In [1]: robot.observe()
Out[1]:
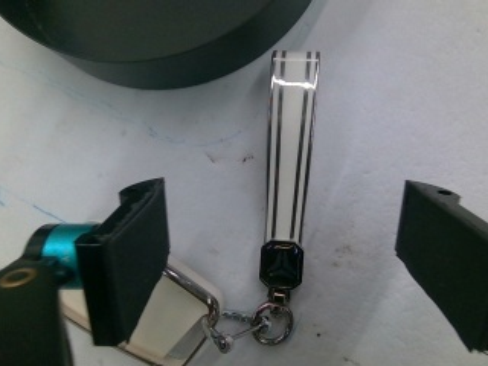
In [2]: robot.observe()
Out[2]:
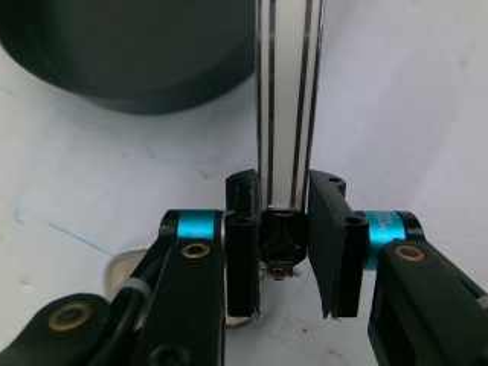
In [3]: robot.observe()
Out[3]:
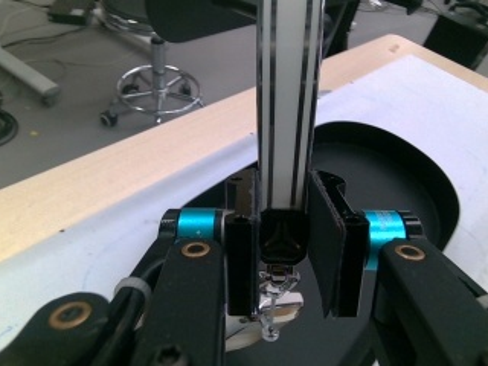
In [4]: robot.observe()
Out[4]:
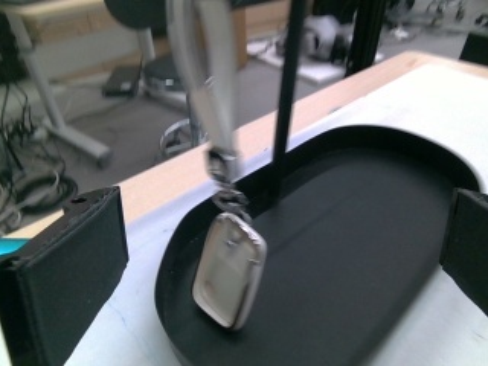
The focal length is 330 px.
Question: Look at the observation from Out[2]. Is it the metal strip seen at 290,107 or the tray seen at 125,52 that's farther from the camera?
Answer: The more distant is the tray.

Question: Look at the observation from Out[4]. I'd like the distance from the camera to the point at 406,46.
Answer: Its depth is about 269.2 centimetres.

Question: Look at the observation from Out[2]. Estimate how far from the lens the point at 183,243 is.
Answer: I'd estimate 7.2 centimetres.

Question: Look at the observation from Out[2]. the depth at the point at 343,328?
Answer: About 14.4 centimetres.

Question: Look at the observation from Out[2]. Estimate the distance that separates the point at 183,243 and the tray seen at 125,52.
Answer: approx 13.2 centimetres

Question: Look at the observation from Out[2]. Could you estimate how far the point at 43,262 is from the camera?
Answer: Estimated at 16.8 centimetres.

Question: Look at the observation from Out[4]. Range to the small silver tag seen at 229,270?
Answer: About 19.4 centimetres.

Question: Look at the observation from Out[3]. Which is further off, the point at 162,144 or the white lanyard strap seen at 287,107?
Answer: I'd go with the point at 162,144.

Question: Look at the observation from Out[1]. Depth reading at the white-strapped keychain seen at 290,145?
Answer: The white-strapped keychain seen at 290,145 sits about 12.6 centimetres away.

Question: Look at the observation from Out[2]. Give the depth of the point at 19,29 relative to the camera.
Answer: I'd estimate 16.1 centimetres.

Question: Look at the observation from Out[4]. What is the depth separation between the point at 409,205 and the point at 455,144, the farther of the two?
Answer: Looks like 7.6 centimetres.

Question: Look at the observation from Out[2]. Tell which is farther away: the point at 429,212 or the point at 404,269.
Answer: The point at 429,212 is farther.

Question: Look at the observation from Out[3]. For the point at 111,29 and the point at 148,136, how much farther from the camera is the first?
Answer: The gap is 149.7 centimetres.

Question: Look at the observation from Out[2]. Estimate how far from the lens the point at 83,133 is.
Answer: Roughly 17.0 centimetres.

